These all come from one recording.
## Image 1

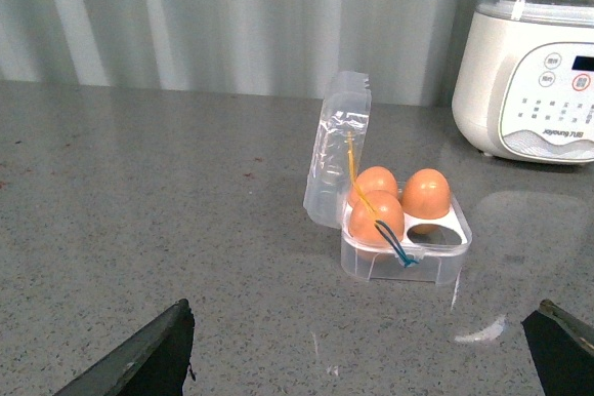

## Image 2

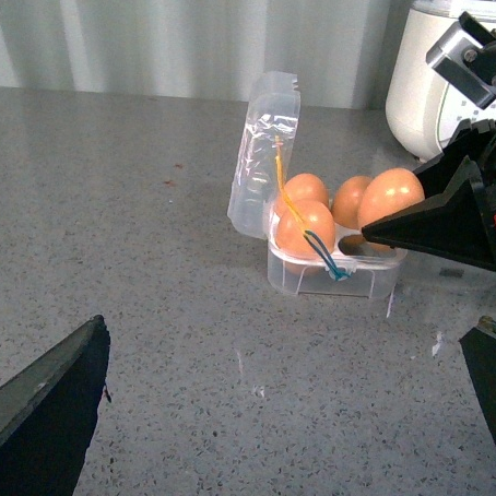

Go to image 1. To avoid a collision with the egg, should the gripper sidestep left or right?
Left
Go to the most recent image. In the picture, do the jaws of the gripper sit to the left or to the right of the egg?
Left
